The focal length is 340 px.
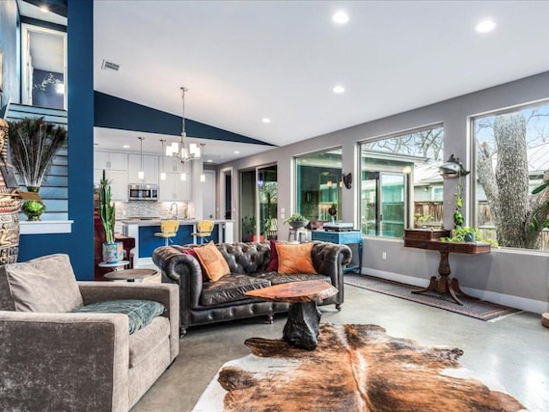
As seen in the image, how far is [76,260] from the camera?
11.3ft

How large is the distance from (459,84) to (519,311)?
2.77 metres

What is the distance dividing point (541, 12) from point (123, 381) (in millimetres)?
4036

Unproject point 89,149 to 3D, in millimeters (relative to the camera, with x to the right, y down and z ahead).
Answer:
(-1840, -566, 3470)

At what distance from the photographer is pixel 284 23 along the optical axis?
3.52 metres

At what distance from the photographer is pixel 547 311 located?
369cm

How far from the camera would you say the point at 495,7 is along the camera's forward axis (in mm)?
2808

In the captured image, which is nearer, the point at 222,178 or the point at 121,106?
the point at 121,106

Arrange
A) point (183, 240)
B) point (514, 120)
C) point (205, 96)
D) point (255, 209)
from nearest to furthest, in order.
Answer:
point (514, 120)
point (205, 96)
point (183, 240)
point (255, 209)

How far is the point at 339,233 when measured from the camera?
5.73 m

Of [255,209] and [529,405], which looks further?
[255,209]

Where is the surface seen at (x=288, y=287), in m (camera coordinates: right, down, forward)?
(0.12, 0.70, 2.99)

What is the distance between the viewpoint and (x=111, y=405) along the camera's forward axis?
1.77m

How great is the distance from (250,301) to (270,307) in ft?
0.75

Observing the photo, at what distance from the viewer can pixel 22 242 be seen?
3.22 metres

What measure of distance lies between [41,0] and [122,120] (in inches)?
123

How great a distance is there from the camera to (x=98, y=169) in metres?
8.45

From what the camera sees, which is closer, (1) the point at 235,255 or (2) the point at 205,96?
(1) the point at 235,255

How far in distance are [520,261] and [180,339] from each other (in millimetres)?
3828

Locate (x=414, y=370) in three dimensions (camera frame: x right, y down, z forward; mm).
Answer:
(987, 1156, 2402)

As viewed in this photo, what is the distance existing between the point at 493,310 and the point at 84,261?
444 centimetres

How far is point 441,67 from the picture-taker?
3858 millimetres

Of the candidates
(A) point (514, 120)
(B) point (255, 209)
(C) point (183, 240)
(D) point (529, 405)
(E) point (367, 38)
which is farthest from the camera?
(B) point (255, 209)
